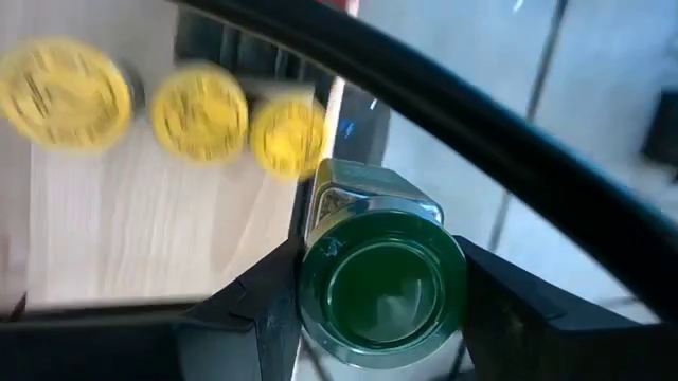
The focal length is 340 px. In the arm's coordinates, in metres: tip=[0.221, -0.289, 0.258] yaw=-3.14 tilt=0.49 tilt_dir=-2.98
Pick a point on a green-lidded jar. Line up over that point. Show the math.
Green-lidded jar: pixel (382, 279)
Spot straight below the gripper: (378, 251)
Offset right in the image ≈ -0.011 m
Offset up in the image ≈ 0.004 m
Image right, in the arm's axes = (cos(yaw), sin(yaw)) = (cos(-3.14), sin(-3.14)) = (-1.000, -0.002)
Image up, in the arm's axes = (-sin(yaw), cos(yaw)) = (0.002, -1.000)
Move = offset right * image right + offset up * image up = -0.011 * (-1.000, -0.002) + 0.004 * (0.002, -1.000) = (0.011, -0.004) m
Goal = tip + move = (0.221, -0.289) + (0.011, -0.004) = (0.232, -0.293) m
Length of the move = sqrt(0.011^2 + (-0.004)^2) = 0.012 m
Lined up already (within 0.02 m)? 0.012 < 0.02, so yes
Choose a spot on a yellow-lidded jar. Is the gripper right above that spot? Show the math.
Yellow-lidded jar: pixel (198, 109)
Spot straight below the gripper: (378, 251)
Offset right in the image ≈ -0.038 m
Offset up in the image ≈ 0.041 m
Image right, in the arm's axes = (cos(yaw), sin(yaw)) = (cos(-3.14), sin(-3.14)) = (-1.000, -0.002)
Image up, in the arm's axes = (-sin(yaw), cos(yaw)) = (0.002, -1.000)
Move = offset right * image right + offset up * image up = -0.038 * (-1.000, -0.002) + 0.041 * (0.002, -1.000) = (0.038, -0.041) m
Goal = tip + move = (0.221, -0.289) + (0.038, -0.041) = (0.259, -0.330) m
Length of the move = sqrt(0.038^2 + (-0.041)^2) = 0.056 m
Lined up (within 0.02 m)? 0.056 >= 0.02, so no
